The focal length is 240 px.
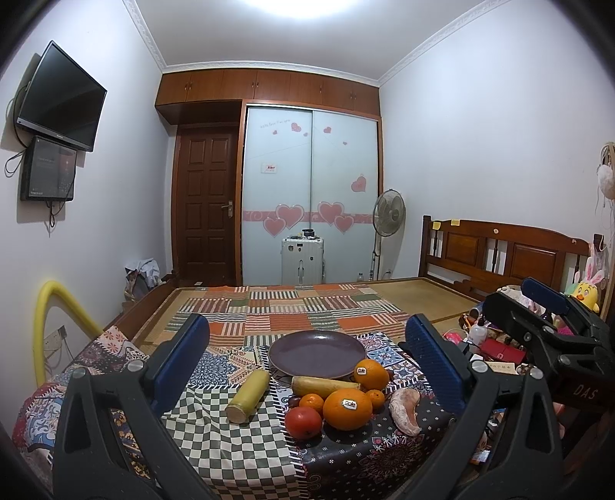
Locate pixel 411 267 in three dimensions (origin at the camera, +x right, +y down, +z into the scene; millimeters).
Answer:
(959, 186, 2049)

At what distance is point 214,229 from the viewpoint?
2.770m

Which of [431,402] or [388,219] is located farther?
[388,219]

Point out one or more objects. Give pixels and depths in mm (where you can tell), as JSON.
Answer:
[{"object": "purple plate", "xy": [317, 352], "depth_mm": 465}, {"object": "red tomato", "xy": [303, 422], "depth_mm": 236}, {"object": "yellow foam tube", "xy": [40, 320]}, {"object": "peeled pomelo wedge", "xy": [403, 410], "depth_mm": 260}, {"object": "small cloth-covered table", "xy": [239, 454]}, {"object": "fan", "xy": [389, 215], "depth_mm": 2012}]

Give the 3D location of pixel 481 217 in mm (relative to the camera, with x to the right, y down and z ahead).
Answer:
(1138, -199, 1242)

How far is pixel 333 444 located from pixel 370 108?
294.5 centimetres

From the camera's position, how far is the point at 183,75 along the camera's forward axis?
1.820m

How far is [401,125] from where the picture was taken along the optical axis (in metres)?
2.055

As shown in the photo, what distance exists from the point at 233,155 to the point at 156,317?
231.0cm

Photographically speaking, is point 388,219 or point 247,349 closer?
point 247,349

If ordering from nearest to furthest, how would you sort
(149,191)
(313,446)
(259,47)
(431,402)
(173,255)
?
(313,446)
(431,402)
(259,47)
(149,191)
(173,255)

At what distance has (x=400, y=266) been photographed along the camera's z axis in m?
2.235

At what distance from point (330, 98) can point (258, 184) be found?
1.265 metres

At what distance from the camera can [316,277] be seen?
6.829 ft

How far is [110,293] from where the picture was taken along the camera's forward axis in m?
1.308

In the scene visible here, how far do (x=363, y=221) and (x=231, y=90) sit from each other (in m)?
2.037

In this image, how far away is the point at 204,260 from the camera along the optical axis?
2792mm

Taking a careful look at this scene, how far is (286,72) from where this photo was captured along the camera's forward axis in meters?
2.089
